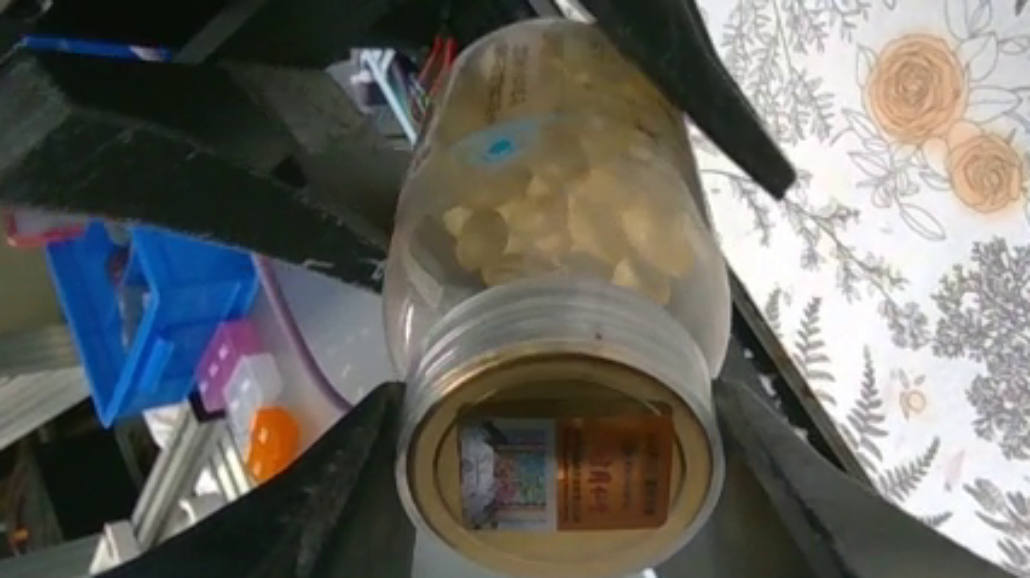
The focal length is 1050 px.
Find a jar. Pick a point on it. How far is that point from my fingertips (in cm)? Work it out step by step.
Where the fingertips would meet: pixel (562, 387), depth ≈ 14.9 cm
Jar: pixel (554, 257), depth ≈ 13.2 cm
Ahead = object depth - fingertip depth = 13.2 - 14.9 = -1.7 cm
Right of the fingertips ≈ -0.1 cm
Down from the fingertips ≈ -1.8 cm
Distance = √(ahead² + right² + down²) = √((-1.7)² + (-0.1)² + (-1.8)²) = 2.5 cm
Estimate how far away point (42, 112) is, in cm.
12.9
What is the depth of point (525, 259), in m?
0.132
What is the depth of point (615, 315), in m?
0.121
